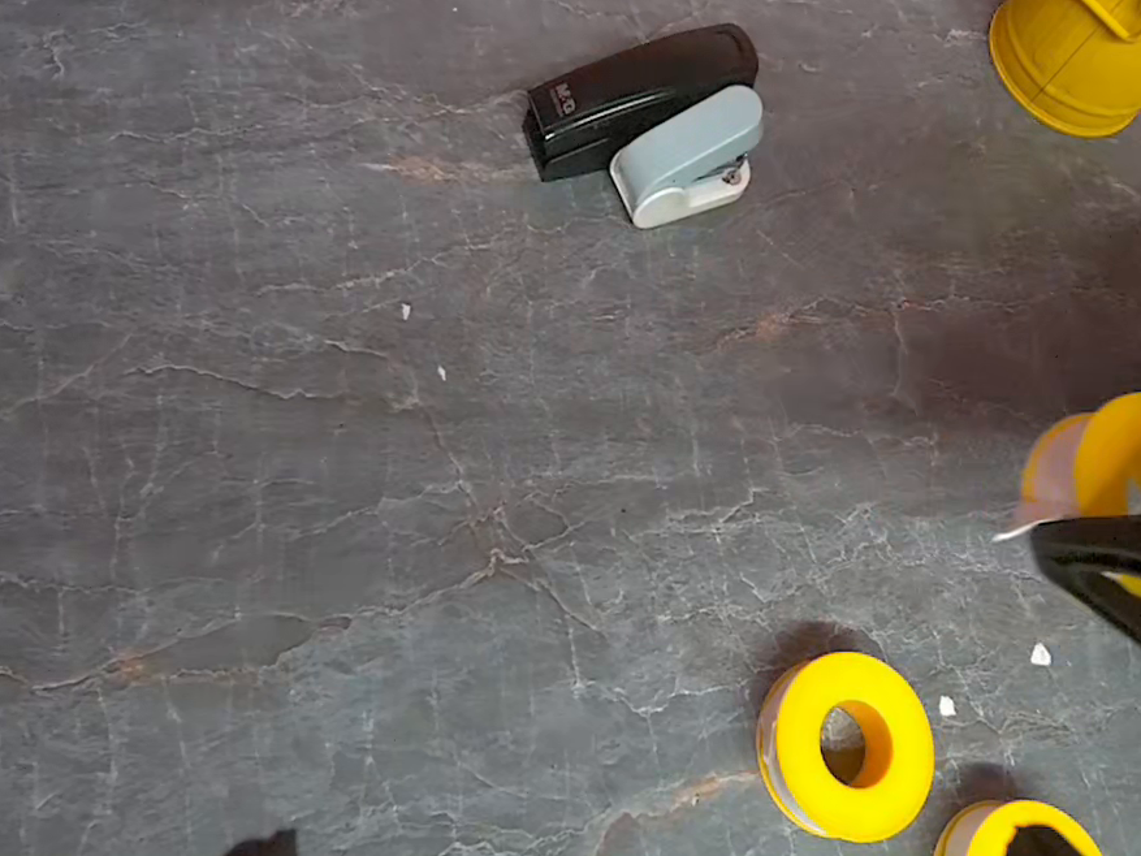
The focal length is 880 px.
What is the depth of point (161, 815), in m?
0.278
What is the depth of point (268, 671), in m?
0.298
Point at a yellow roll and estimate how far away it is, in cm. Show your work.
Position in the image: (858, 811)
Opposite edges: (757, 747), (932, 747)
Size in the image = 932 − 757 = 175 px
Real size ≈ 6.2 cm
Distance = focal length × real size / size in the image = 880 × 6.2 / 175 = 31.2 cm
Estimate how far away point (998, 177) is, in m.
0.446
